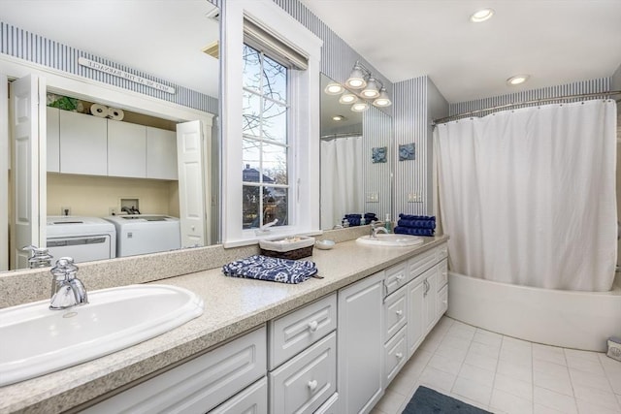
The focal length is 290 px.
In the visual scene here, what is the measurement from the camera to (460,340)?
243 cm

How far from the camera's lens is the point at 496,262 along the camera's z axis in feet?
8.80

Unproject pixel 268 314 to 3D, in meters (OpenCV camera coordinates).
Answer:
(-0.12, 0.30, 0.81)

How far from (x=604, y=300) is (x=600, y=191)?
33.4 inches

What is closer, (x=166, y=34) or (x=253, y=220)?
(x=166, y=34)

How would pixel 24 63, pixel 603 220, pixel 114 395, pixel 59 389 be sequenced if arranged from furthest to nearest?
pixel 603 220 > pixel 24 63 > pixel 114 395 > pixel 59 389

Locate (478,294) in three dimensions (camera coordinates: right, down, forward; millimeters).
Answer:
(1576, 818, 2695)

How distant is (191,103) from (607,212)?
10.0ft

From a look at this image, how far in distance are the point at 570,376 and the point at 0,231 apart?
9.98ft

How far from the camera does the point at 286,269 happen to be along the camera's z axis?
3.76ft

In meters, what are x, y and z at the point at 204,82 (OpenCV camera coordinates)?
(-0.48, -0.56, 1.29)

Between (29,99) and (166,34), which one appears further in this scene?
(166,34)

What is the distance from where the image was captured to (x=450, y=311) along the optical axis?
9.45ft

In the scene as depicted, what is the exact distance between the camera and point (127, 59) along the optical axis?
3.38ft

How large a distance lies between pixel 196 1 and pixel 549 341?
3376 millimetres

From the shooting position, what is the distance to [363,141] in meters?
2.61

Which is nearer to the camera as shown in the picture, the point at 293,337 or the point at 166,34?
the point at 293,337

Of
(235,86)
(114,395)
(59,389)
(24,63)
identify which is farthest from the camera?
(235,86)

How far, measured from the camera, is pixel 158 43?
3.71ft

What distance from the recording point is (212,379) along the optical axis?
699 mm

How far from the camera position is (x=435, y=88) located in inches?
119

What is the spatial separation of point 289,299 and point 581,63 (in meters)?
3.32

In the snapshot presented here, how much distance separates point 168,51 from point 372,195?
2.00 meters
